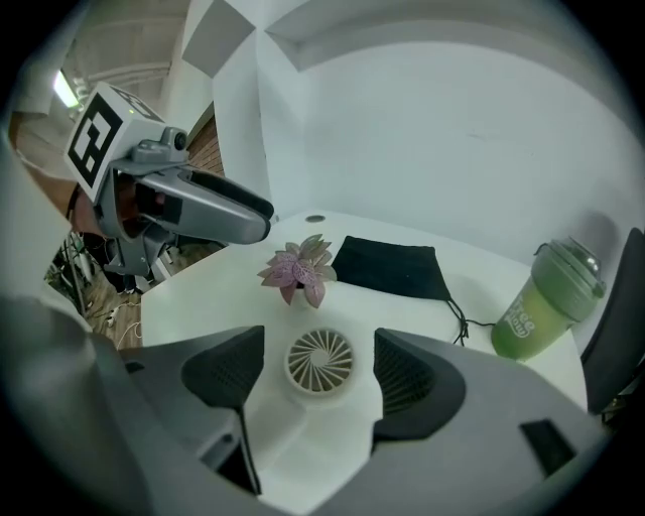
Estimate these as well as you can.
camera range to the small round white fan located at (319, 360):
10.9 cm
depth reading for the surface at (437, 197):
37.9 cm
camera range to the surface at (204, 176):
11.9 cm
the surface at (287, 368) vs the surface at (285, 233) closest:
the surface at (287, 368)
